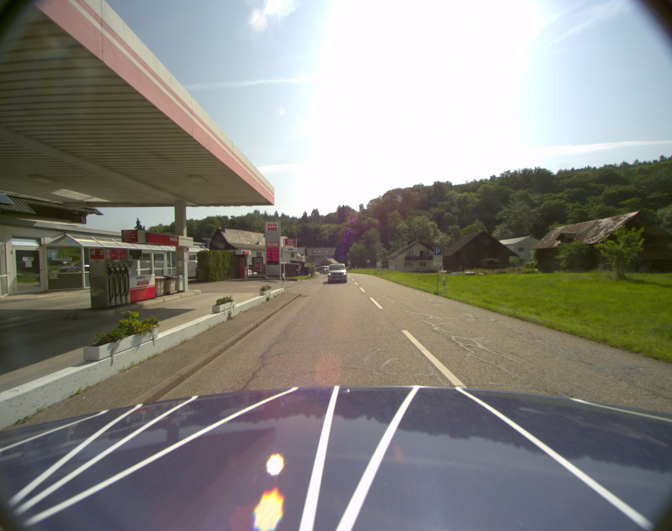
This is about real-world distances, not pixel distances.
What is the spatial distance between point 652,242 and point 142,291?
48.9m

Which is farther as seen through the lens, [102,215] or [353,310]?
[102,215]

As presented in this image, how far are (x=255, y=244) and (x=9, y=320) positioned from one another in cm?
4505

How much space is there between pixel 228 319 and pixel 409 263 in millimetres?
56273

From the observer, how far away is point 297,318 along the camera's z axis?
7.90 meters

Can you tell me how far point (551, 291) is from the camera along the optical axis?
15.2 meters

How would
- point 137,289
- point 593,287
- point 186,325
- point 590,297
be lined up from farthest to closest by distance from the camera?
point 593,287
point 590,297
point 137,289
point 186,325

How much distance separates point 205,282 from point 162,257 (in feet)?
21.4

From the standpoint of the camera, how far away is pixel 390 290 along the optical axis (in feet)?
63.5

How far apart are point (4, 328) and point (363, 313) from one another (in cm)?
1055

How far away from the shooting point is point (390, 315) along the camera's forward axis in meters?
8.73

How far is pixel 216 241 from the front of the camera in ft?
154

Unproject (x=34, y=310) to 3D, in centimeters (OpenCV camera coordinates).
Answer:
(-1131, 159, 882)

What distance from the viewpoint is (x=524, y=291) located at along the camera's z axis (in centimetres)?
1567

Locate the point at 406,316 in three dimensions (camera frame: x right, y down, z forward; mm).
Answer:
(2551, 1758, 8662)

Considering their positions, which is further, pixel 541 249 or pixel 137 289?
pixel 541 249

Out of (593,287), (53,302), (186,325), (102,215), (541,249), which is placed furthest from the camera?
(541,249)

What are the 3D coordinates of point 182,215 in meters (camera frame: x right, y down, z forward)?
(-7.26, -2.50, 11.09)

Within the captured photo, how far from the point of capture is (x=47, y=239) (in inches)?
471

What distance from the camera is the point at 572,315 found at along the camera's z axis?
8562 mm

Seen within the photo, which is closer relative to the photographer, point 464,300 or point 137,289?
point 137,289

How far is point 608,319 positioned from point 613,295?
8468 millimetres

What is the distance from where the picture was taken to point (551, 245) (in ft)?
125
